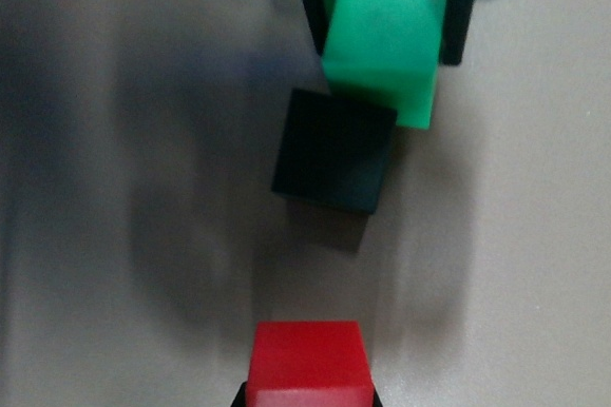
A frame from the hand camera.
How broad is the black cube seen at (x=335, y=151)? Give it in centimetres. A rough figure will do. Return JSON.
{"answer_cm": 4}
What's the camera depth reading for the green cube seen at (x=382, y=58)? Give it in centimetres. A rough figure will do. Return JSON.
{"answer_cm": 13}
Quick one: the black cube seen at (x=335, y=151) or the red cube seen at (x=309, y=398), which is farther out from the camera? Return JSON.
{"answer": "black cube"}
